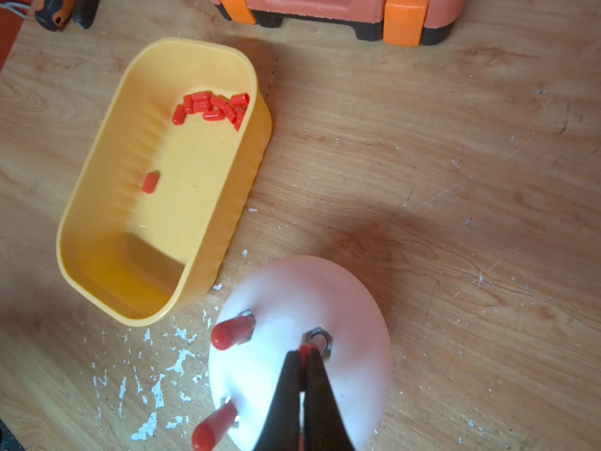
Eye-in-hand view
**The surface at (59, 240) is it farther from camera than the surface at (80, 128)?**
No.

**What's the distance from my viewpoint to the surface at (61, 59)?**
Approximately 0.418 m.

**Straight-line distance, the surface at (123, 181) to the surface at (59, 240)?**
Approximately 0.081 m.

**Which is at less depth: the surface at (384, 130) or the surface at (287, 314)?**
The surface at (287, 314).

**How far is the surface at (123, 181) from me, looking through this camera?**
Approximately 0.295 m.

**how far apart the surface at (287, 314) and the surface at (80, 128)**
Approximately 0.442 m.

